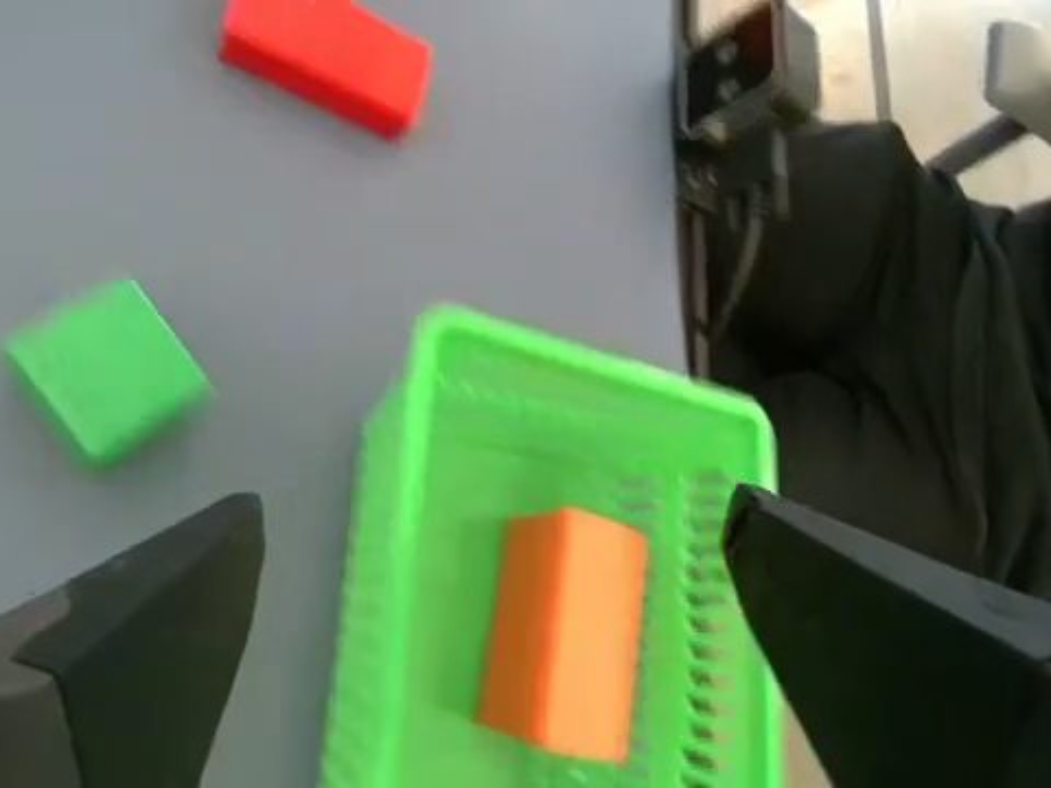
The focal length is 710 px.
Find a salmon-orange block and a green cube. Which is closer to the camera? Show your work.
Salmon-orange block: at (563, 635), depth ~ 20.0 cm
Green cube: at (108, 366), depth ~ 16.1 cm
Compare the depths: 16.1 < 20.0
Answer: green cube
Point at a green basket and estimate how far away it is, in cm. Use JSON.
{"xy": [552, 482], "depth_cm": 24.6}
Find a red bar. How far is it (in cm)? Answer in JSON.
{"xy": [327, 62], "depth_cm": 22.0}
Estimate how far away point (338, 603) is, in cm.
20.7
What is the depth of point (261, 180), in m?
0.220
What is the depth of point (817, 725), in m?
0.083
